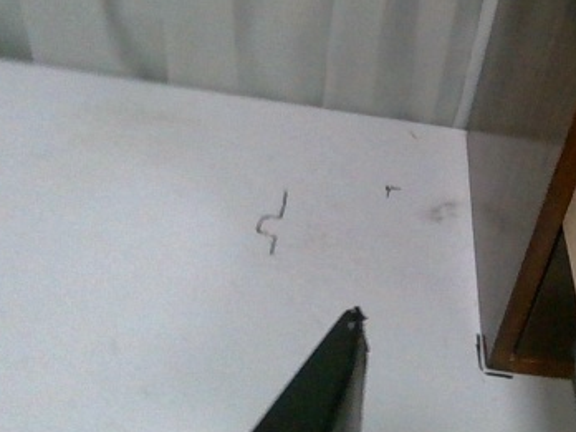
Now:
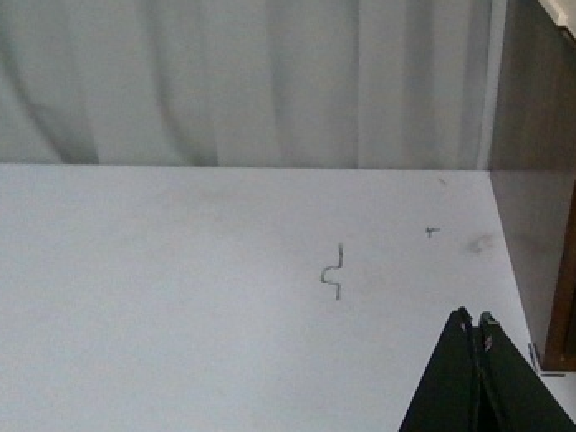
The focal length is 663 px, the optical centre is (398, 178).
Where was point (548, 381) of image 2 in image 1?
[491, 381]
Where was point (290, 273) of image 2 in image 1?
[223, 217]
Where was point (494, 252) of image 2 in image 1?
[456, 223]
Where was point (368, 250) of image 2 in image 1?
[316, 202]
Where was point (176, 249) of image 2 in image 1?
[99, 171]
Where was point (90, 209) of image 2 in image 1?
[11, 113]
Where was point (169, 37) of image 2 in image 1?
out of view
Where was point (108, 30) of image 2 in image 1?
out of view
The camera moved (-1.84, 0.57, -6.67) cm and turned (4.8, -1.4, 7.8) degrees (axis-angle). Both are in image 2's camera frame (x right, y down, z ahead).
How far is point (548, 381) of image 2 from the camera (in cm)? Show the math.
Same point in image 1: (491, 381)
Lens distortion: small
Without the rotation = (491, 381) rotated by (-4.8, 1.4, -7.8) degrees = (542, 428)
Disparity in y = 428 - 381 = 47 px
Pixels from centre = 428 - 178 = 250 px
Depth = (focal length × move down - pixels from centre × move ahead) / disparity = (663 × 0.57 - 250 × (-6.67)) / 47 = (377.91 - (-1667.5)) / 47 = 2045.41 / 47 = 43.5 cm
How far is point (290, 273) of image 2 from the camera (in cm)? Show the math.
Same point in image 1: (223, 217)
Lens distortion: small
Without the rotation = (223, 217) rotated by (-4.8, 1.4, -7.8) degrees = (249, 295)
Disparity in x = 249 - 290 = -41 px
Pixels from centre = 249 - 398 = -149 px
Depth = (focal length × move right - pixels from centre × move ahead) / disparity = (663 × (-1.84) - (-149) × (-6.67)) / (-41) = (-1219.92 - 993.83) / (-41) = -2213.75 / (-41) = 54.0 cm
